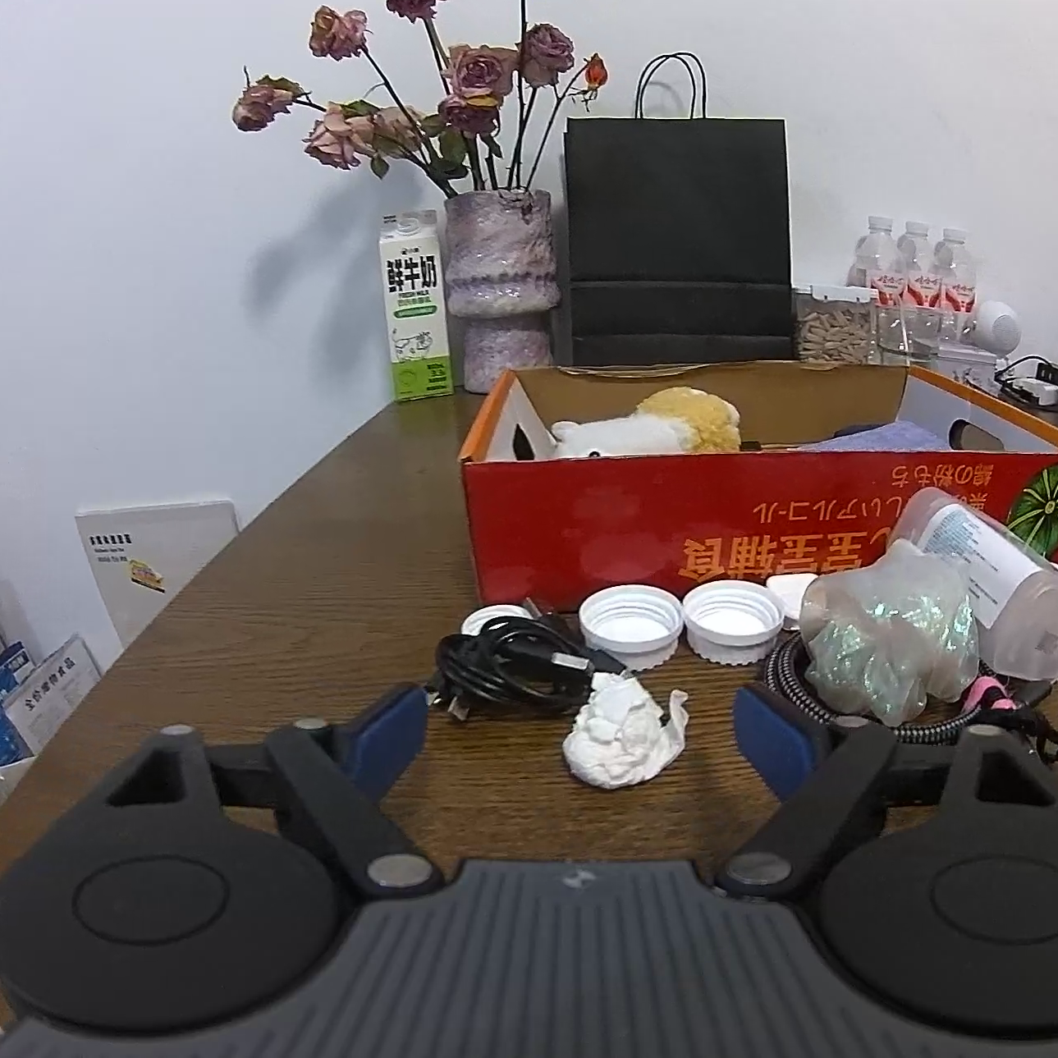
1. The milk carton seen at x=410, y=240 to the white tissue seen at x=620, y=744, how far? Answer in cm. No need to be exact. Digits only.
66
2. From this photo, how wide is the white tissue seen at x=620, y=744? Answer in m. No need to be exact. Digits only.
0.03
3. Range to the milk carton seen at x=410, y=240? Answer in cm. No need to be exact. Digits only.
64
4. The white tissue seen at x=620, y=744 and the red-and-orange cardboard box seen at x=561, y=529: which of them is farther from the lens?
red-and-orange cardboard box
